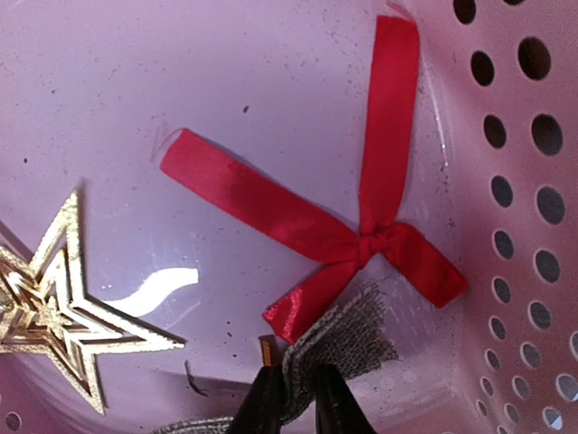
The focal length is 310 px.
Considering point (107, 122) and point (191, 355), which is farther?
point (191, 355)

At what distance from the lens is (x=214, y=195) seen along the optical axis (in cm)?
7.7

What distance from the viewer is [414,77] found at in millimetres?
73

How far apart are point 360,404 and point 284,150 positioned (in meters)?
0.100

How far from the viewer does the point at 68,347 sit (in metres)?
0.084

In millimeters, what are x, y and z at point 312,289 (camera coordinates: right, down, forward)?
(6, 22, 87)

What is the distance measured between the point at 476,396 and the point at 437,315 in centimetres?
4.6

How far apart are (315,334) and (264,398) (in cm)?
2.8

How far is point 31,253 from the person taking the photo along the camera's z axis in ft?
0.249

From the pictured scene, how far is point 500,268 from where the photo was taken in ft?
0.234

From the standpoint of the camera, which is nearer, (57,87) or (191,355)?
(57,87)

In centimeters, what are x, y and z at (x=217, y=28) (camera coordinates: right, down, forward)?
(-1.9, -4.7, 6.6)

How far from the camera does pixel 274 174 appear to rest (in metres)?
0.078

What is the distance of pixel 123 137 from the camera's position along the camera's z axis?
7.1 centimetres

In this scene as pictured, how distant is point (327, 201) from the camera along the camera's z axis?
3.18 inches

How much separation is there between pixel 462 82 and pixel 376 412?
0.124 m

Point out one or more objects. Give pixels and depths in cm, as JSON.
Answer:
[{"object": "perforated basket wall", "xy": [524, 181], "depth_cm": 5.5}, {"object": "gold star", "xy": [54, 316], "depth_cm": 8.0}, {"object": "red ribbon bow", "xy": [361, 235], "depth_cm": 8.4}]
